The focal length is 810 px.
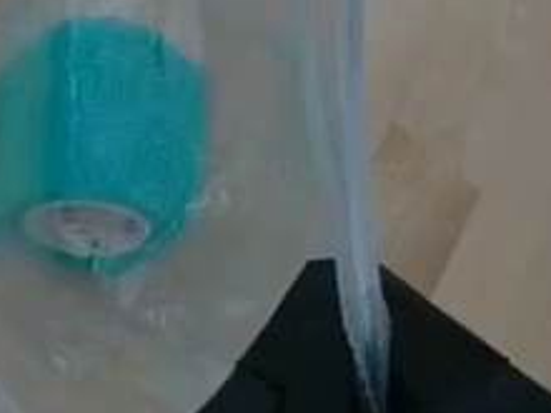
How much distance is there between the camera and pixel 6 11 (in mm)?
239

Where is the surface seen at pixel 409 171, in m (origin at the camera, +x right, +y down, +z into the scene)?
(0.047, -0.013, 0.285)

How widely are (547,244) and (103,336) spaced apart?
0.168m

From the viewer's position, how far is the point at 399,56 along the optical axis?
0.292 metres

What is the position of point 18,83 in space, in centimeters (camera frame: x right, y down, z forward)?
(-7.1, -3.4, 22.1)

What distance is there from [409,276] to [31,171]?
13.3 cm

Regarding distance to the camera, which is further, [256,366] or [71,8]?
[71,8]

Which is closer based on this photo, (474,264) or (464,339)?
(464,339)

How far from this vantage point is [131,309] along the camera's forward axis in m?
0.231

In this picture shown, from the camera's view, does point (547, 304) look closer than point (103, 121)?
No

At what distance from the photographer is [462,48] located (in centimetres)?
30.4

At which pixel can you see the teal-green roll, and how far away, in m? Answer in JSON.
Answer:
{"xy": [91, 151], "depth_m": 0.194}

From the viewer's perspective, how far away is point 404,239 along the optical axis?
0.279 meters

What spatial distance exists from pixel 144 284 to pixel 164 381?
0.028 metres

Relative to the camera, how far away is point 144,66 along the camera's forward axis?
8.14 inches

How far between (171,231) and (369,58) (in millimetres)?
105

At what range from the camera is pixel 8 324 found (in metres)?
0.222

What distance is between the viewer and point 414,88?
0.959ft
